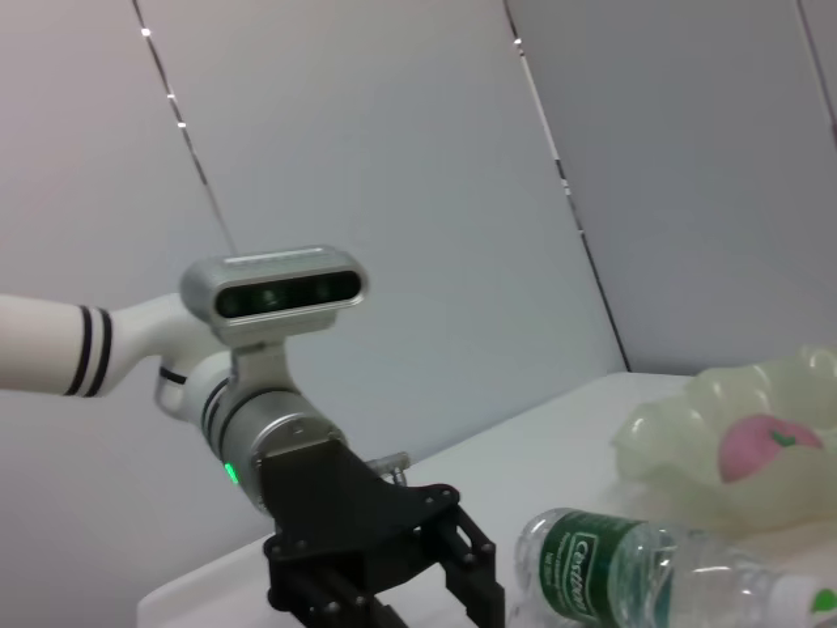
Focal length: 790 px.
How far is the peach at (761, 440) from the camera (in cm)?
49.7
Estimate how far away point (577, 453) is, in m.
0.75
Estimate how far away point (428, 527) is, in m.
0.37
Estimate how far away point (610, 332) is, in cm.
99.2
